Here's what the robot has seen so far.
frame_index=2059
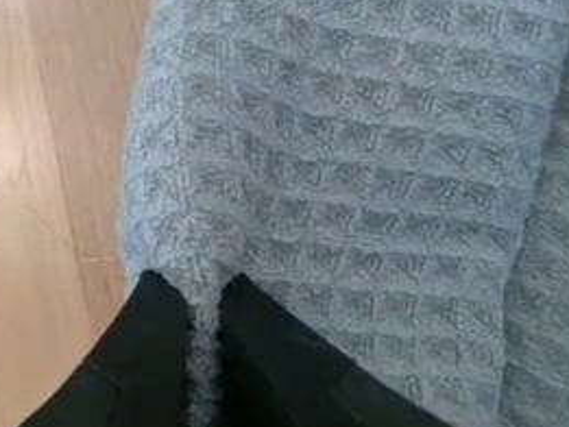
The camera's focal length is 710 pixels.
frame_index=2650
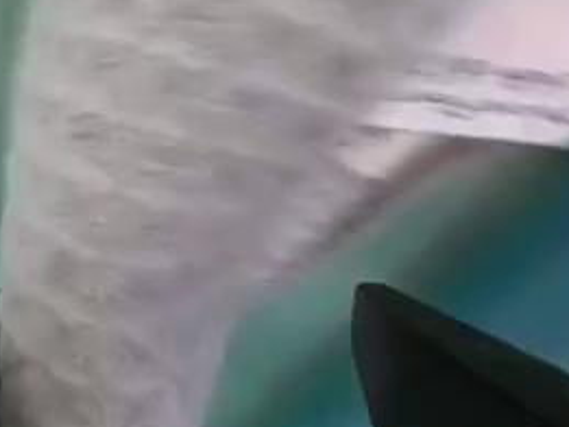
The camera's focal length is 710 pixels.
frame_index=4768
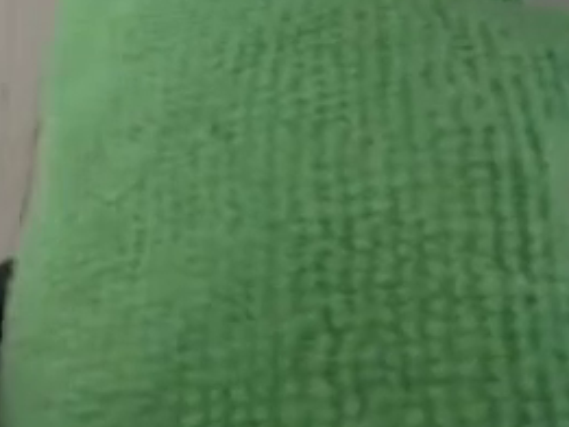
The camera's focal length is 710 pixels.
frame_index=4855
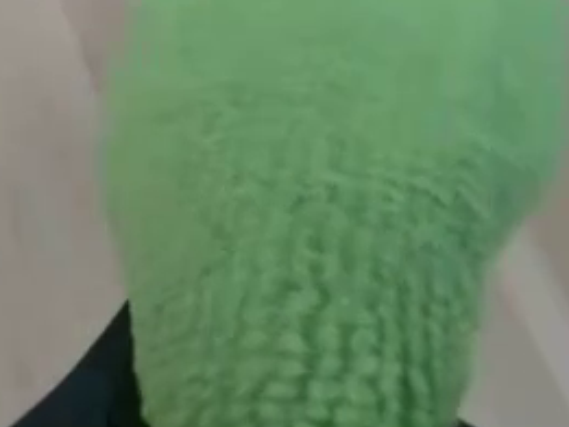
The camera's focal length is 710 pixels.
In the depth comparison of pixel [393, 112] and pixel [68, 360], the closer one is pixel [393, 112].
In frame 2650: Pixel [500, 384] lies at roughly 74 mm from the camera.
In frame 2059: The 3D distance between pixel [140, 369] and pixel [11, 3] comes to 194 mm.
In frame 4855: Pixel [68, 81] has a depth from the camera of 196 mm.
